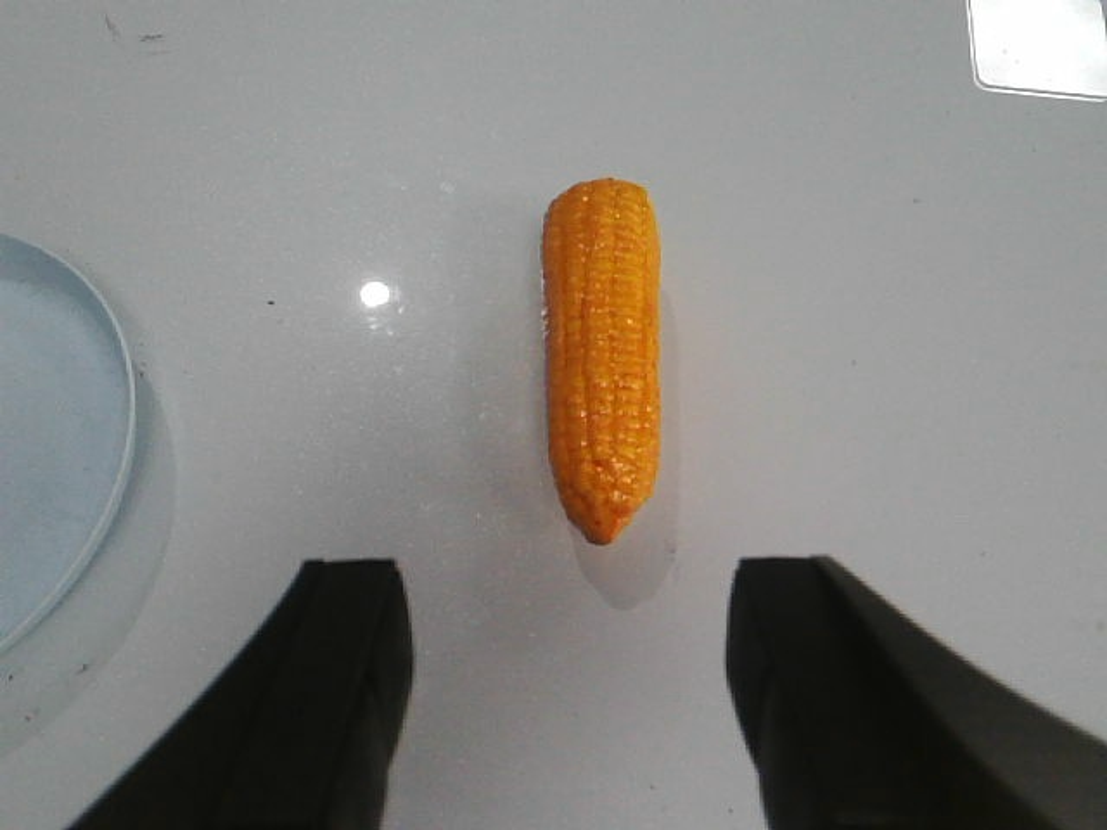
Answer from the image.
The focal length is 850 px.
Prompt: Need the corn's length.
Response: 131 mm

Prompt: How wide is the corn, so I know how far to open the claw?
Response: 39 mm

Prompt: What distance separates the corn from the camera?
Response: 287 mm

